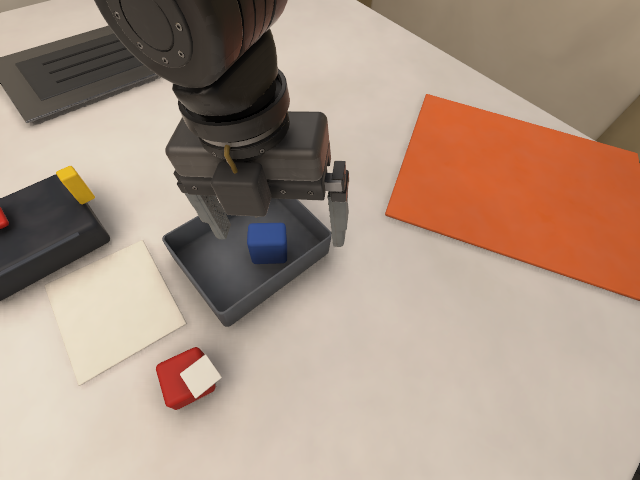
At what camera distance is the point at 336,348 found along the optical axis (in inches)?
17.19

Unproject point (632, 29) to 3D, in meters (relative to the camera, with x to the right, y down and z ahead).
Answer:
(1.000, -0.674, 1.105)

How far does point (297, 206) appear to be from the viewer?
50.3 centimetres

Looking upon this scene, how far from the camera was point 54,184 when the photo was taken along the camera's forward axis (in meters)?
0.480

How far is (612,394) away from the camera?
42.9 centimetres

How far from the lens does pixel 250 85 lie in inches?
7.73

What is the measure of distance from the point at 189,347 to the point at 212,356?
0.031 metres

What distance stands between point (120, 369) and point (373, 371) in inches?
11.87

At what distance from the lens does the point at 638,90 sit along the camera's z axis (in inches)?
46.40

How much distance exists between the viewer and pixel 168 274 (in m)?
0.474

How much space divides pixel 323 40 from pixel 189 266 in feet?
2.091

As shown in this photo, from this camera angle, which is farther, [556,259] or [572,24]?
[572,24]

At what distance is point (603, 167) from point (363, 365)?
589 mm

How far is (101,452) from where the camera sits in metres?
0.363

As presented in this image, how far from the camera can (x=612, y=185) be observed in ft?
2.013

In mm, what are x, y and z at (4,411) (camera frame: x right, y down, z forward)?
(-344, 187, 377)

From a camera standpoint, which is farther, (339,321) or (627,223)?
(627,223)

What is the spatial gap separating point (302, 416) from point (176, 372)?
0.488 ft

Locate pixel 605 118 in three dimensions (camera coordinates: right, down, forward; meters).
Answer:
(1.063, -0.453, 1.286)

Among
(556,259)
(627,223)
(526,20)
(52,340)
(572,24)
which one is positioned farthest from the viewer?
(526,20)

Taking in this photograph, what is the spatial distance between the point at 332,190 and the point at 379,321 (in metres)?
0.253

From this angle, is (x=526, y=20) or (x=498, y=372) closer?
(x=498, y=372)

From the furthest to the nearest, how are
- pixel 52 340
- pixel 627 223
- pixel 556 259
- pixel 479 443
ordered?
pixel 627 223, pixel 556 259, pixel 52 340, pixel 479 443
